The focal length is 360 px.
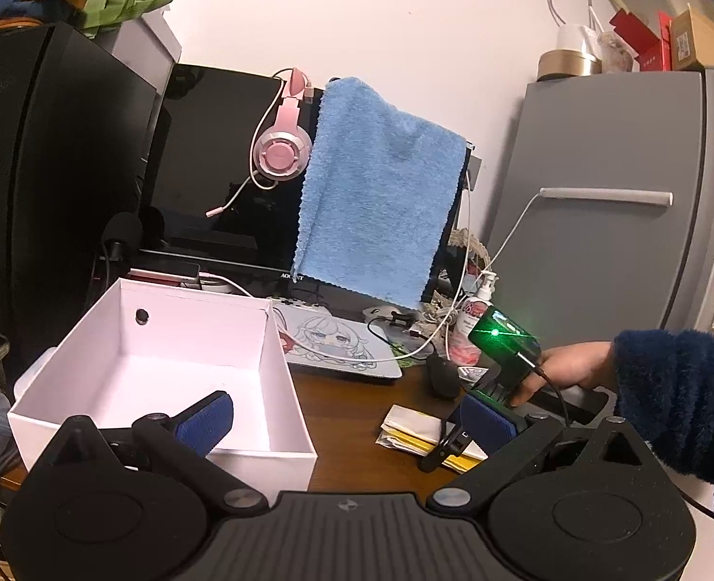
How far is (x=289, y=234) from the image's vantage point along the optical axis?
625 mm

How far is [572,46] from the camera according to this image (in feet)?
1.836

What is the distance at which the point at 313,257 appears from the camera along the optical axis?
0.652 meters

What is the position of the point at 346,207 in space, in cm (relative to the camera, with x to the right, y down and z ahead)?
(-1.9, -15.1, 63.3)

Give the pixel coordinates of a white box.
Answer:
(282, 389)

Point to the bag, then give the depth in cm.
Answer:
[411, 422], 41.2 cm

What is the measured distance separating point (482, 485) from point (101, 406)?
40.7 centimetres

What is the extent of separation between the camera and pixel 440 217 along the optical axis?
708mm

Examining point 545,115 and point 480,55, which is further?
point 480,55

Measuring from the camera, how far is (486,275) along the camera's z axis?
679 millimetres

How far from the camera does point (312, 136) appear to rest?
0.553m

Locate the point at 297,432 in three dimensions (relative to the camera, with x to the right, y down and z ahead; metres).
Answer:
(-0.043, 0.102, 0.239)

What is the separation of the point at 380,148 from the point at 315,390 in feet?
1.409

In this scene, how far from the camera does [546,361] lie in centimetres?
33.3

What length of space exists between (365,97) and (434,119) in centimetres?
28.0

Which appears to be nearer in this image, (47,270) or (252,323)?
(47,270)

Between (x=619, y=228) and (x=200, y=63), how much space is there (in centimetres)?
86.2

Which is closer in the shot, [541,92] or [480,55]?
[541,92]

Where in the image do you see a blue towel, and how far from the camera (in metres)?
(378, 188), 0.636 metres

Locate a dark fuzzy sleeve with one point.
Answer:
[674, 398]

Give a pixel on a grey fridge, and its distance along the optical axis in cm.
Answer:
(612,245), 48.1 cm

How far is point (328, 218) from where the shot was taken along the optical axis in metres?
0.632
